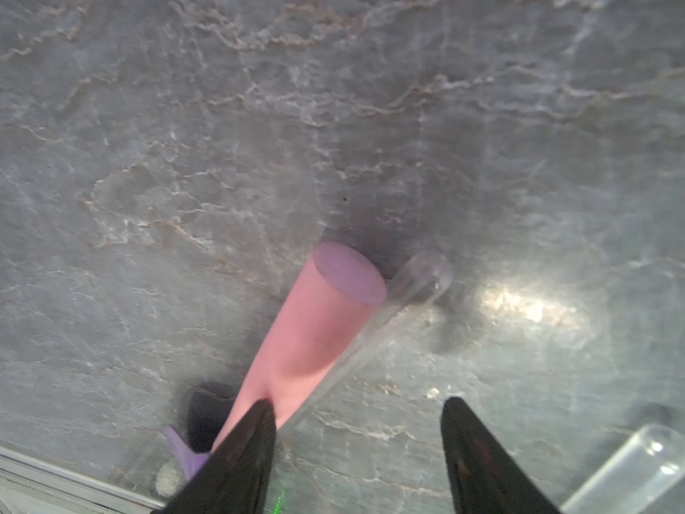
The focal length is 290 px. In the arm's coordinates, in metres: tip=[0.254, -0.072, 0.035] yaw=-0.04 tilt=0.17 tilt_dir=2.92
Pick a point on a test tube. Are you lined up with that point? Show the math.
Test tube: pixel (655, 457)
Spot straight below the gripper: (362, 360)
Error right in the image ≈ 0.112 m
Error up in the image ≈ -0.025 m
Image right, in the arm's axes = (cos(yaw), sin(yaw)) = (cos(-0.04), sin(-0.04)) = (0.999, -0.040)
Image up, in the arm's axes = (-sin(yaw), cos(yaw)) = (0.040, 0.999)
Move = error right × image right + error up × image up = 0.112 × (0.999, -0.040) + (-0.025) × (0.040, 0.999) = (0.111, -0.029) m
New position = tip + move = (0.254, -0.072) + (0.111, -0.029) = (0.365, -0.101) m
Length of the move = √(0.111² + (-0.029)²) = 0.115 m
Lined up (within 0.02 m)? 0.115 ≥ 0.02, so no
